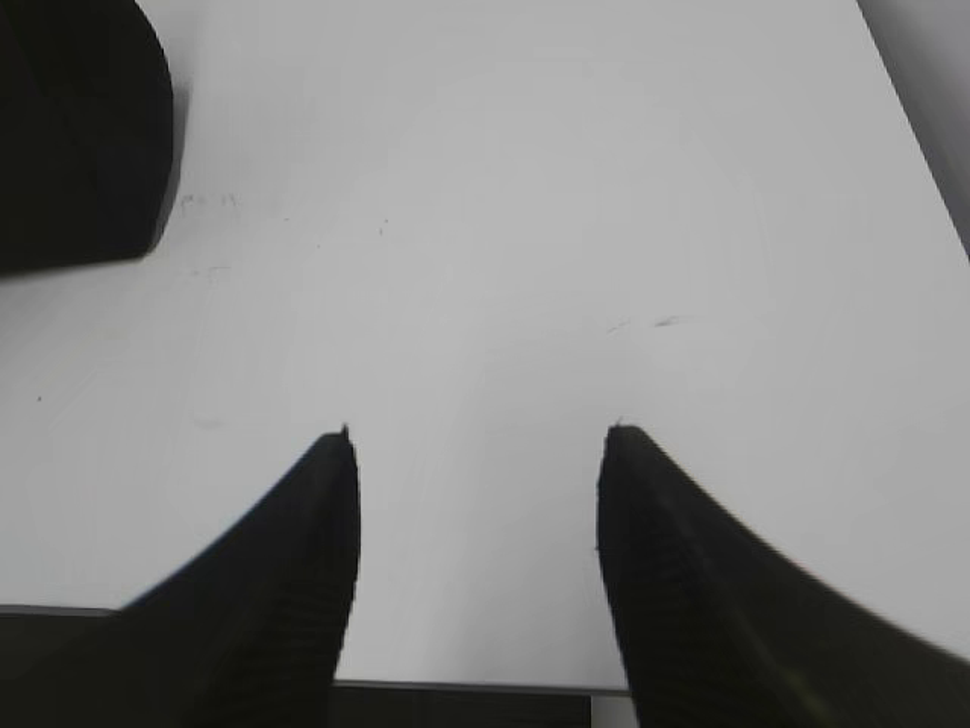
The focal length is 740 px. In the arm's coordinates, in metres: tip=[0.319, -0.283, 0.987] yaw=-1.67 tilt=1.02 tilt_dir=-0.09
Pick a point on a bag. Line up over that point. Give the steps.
Bag: pixel (76, 128)
Spot straight below the gripper: (484, 708)
Offset right in the image ≈ -0.192 m
Offset up in the image ≈ 0.241 m
Image right, in the arm's axes = (cos(yaw), sin(yaw)) = (cos(-1.67), sin(-1.67)) = (-0.099, -0.995)
Image up, in the arm's axes = (-sin(yaw), cos(yaw)) = (0.995, -0.099)
Move = offset right × image right + offset up × image up = -0.192 × (-0.099, -0.995) + 0.241 × (0.995, -0.099) = (0.259, 0.167) m
Target = tip + move = (0.319, -0.283) + (0.259, 0.167) = (0.578, -0.116) m
Distance to move = √(0.259² + 0.167²) = 0.308 m
Already lined up (within 0.02 m)? 0.308 ≥ 0.02, so no
